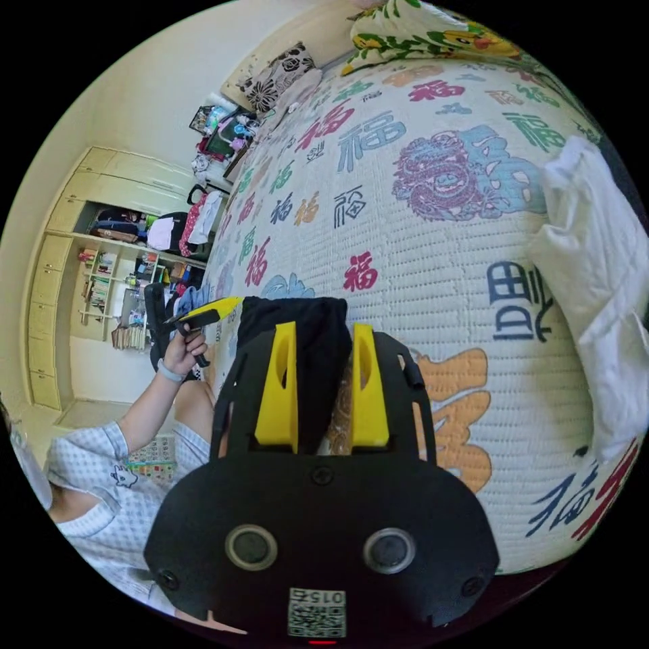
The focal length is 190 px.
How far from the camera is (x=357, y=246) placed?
0.210 m

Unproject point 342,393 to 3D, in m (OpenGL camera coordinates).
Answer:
(0.023, -0.070, -0.199)

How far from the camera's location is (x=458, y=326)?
0.425 feet

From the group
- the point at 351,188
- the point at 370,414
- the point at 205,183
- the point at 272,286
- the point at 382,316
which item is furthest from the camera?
the point at 205,183

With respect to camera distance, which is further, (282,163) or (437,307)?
(282,163)

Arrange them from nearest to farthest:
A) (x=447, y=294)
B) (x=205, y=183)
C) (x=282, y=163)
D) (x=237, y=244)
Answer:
1. (x=447, y=294)
2. (x=282, y=163)
3. (x=237, y=244)
4. (x=205, y=183)

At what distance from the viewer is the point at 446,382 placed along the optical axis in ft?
0.426

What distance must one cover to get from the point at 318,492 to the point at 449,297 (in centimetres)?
16.1

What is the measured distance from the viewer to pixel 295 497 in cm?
3.9

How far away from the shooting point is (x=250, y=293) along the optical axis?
39.6 cm

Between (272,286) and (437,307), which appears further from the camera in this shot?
(272,286)

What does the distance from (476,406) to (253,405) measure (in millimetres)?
156

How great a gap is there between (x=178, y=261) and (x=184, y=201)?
2.721 ft

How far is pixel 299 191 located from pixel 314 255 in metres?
0.186

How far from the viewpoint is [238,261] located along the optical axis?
0.504m

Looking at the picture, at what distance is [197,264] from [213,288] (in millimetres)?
1856

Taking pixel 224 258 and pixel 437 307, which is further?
pixel 224 258

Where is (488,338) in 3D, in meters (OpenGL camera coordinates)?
(0.129, -0.007, -0.112)

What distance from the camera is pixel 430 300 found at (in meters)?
0.148

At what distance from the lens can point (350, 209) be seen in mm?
224

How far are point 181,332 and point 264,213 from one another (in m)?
0.350

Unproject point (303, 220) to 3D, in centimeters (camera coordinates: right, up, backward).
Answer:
(-3.0, 18.7, -29.4)

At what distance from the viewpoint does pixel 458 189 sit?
0.129m
